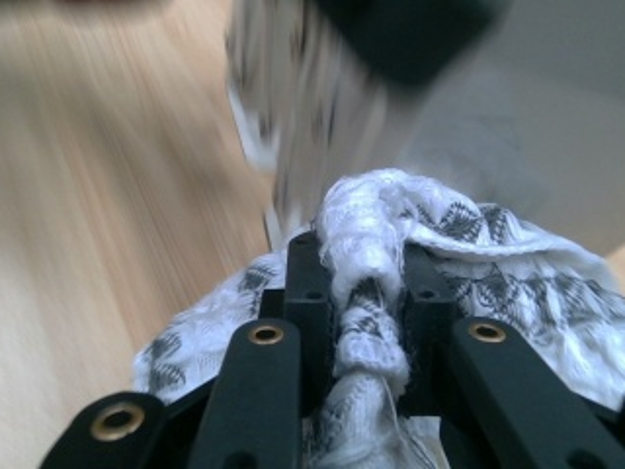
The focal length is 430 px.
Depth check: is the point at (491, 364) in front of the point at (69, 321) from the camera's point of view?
yes
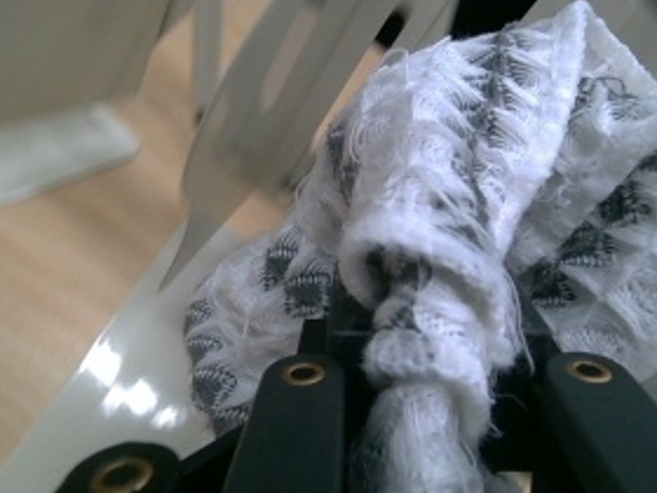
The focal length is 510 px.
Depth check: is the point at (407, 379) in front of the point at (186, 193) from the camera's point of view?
yes
